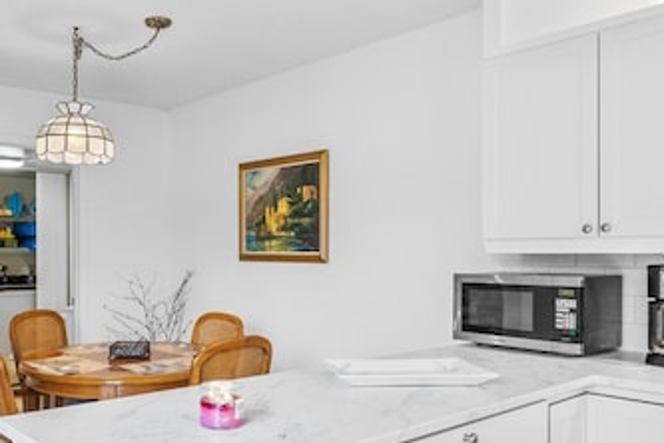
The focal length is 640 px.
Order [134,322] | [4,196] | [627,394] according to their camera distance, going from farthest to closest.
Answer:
1. [4,196]
2. [134,322]
3. [627,394]

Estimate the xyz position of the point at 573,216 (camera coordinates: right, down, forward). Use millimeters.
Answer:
(894, -12, 2653)

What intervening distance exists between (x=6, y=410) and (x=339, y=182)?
2233 mm

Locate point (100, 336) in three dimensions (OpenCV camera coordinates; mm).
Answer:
(-1797, 889, 4751)

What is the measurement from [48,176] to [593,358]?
533 cm

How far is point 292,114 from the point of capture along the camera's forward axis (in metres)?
4.22

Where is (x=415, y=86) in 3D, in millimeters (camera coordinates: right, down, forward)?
(413, -698, 3543)

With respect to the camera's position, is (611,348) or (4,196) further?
(4,196)

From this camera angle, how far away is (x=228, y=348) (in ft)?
8.76

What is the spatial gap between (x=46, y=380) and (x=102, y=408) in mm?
1246

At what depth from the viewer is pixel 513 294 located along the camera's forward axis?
2.77m

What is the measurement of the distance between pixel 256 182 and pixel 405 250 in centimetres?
131

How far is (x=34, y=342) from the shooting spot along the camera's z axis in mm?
3677

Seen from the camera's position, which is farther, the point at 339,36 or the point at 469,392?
the point at 339,36

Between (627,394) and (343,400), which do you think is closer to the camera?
(343,400)

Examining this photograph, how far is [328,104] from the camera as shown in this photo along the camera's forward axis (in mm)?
3998

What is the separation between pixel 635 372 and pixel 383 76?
6.60 ft

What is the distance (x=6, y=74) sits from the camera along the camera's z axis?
4011 millimetres

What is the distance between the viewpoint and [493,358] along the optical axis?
2630mm

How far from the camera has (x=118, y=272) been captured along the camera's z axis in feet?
16.0

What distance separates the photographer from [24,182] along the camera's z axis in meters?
7.60

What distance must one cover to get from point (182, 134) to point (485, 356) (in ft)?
10.7

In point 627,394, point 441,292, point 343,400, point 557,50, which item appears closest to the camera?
point 343,400
